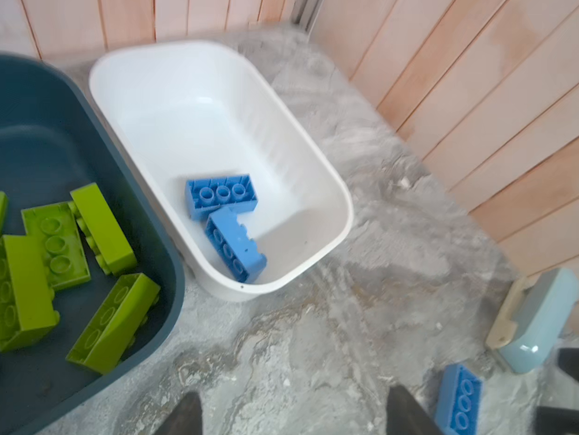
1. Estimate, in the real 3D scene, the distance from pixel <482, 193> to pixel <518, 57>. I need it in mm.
192 mm.
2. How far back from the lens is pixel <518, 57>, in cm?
41.5 cm.
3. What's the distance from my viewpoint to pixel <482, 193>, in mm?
515 mm.
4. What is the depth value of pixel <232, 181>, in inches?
12.2 in.
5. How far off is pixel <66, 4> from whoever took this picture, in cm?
33.1 cm.
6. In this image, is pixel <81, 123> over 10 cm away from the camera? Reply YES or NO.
YES.
